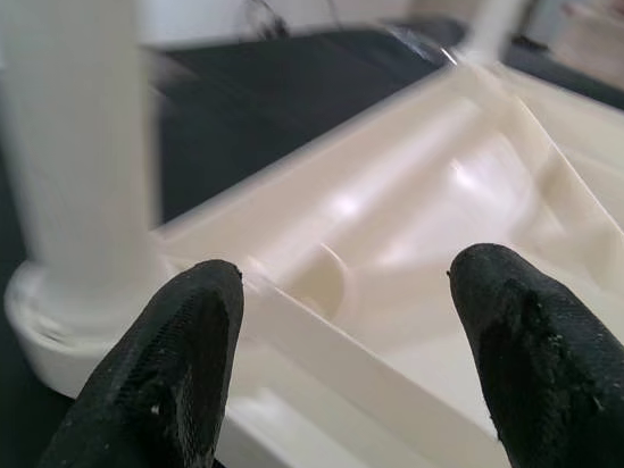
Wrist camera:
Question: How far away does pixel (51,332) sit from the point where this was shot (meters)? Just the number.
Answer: 0.172

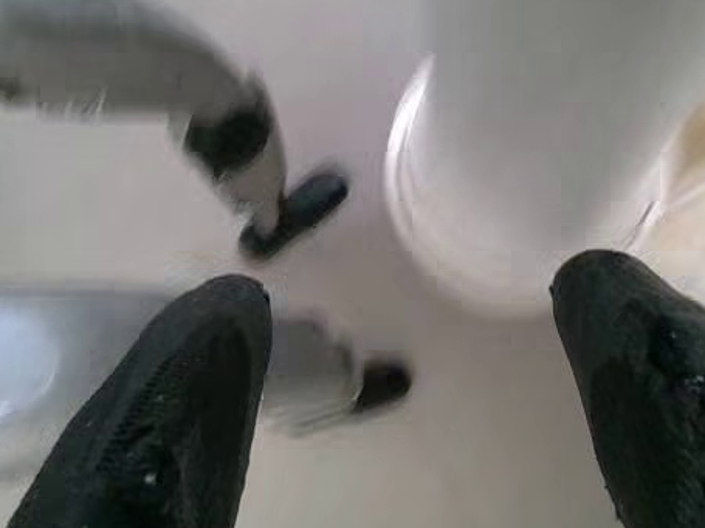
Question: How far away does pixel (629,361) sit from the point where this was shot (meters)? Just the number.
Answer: 0.078

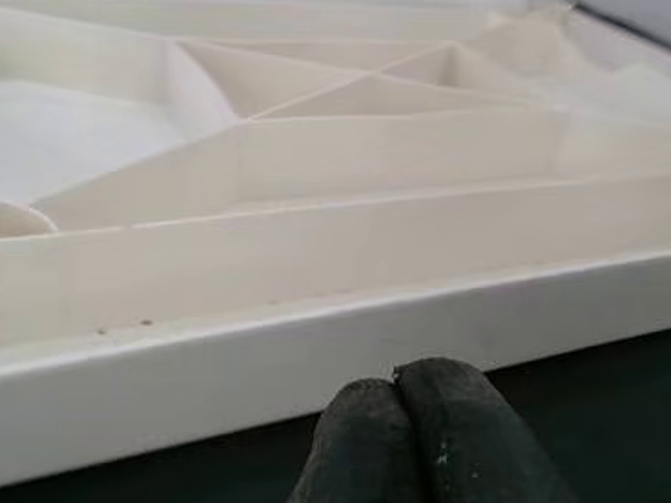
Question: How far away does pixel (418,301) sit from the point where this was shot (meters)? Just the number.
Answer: 0.175

